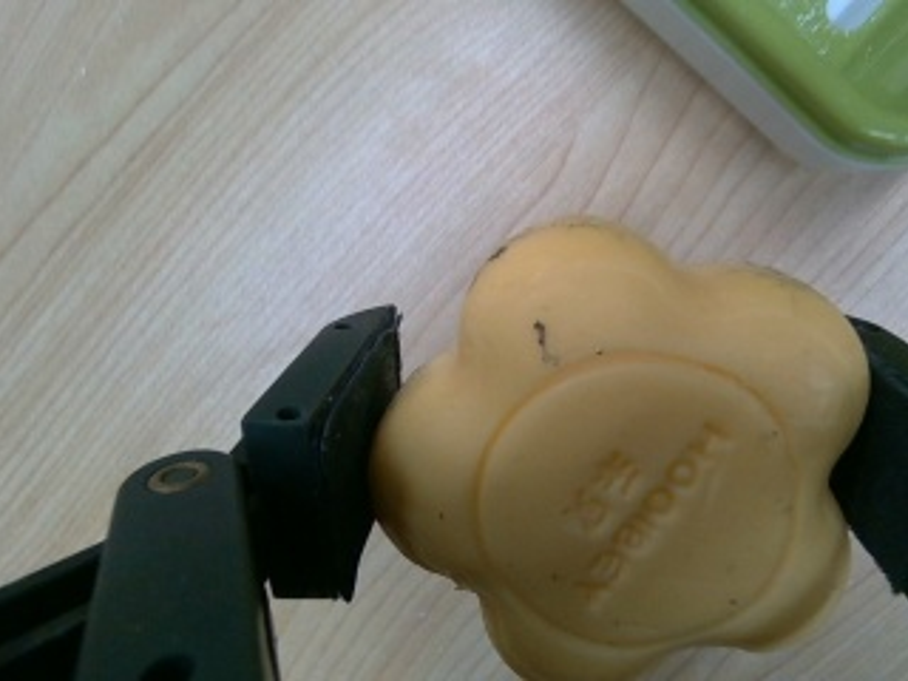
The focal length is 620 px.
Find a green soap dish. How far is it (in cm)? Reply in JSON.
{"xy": [852, 49], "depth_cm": 11.3}
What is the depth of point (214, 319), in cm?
15.7
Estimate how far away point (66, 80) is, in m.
0.147
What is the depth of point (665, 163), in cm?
14.7
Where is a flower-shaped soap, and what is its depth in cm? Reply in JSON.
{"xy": [611, 446], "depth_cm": 6.2}
